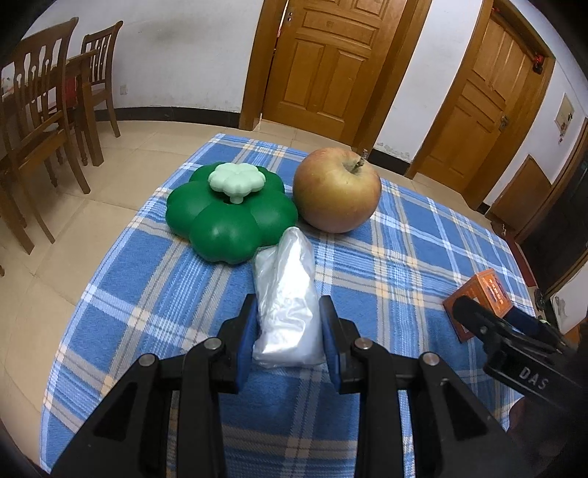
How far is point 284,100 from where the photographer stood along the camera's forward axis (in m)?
1.520

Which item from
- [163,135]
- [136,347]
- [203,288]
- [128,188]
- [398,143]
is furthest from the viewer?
[398,143]

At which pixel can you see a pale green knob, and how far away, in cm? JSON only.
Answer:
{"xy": [237, 179], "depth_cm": 13.8}

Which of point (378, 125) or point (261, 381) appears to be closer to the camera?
point (261, 381)

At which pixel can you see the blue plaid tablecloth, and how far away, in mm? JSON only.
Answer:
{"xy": [404, 257], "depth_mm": 185}

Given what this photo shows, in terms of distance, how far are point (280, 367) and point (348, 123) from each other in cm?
180.5

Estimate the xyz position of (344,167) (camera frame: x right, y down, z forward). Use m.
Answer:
(0.037, -0.053, 0.150)

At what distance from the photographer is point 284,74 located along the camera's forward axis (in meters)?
1.355

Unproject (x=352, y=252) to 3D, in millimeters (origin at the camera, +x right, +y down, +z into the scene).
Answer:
(49, 8, 175)

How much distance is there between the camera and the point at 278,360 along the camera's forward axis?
0.302 feet

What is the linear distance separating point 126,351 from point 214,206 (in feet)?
0.340

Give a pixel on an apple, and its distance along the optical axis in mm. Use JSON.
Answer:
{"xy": [336, 189], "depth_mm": 144}

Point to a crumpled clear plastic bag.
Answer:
(287,294)

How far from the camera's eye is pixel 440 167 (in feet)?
5.492

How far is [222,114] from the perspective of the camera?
4.564ft

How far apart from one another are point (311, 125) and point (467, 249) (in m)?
1.692

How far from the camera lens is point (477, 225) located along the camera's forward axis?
282 millimetres

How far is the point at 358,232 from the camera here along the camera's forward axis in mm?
192

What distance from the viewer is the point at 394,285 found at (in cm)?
16.3

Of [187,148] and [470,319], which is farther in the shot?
[187,148]

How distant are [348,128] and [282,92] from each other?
59.2 cm
